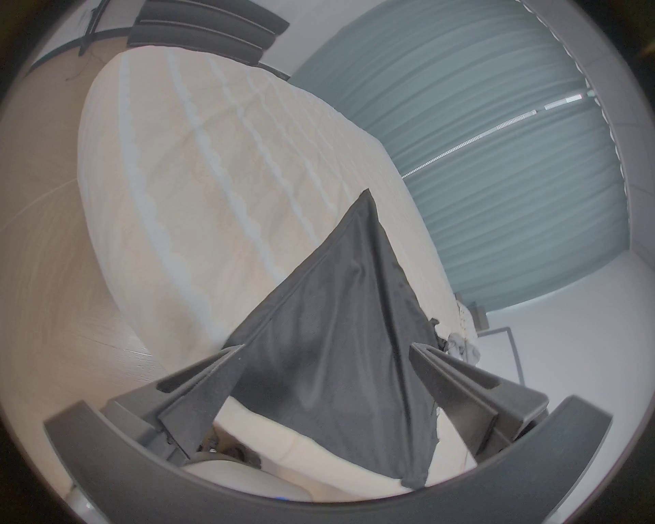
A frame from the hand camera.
The depth of the spot at (388, 404) is 21 cm.
The spot at (366, 199) is more remote from the camera than the spot at (301, 129) by 7 cm.
The spot at (201, 306) has a depth from the camera of 11 cm.
The real-world distance between the spot at (201, 306) and the spot at (361, 264) is approximately 22 cm.
The camera is separated from the spot at (255, 160) by 19 cm.
The depth of the spot at (361, 264) is 27 cm.
Along the camera's viewing axis, the spot at (385, 109) is 120 cm out.
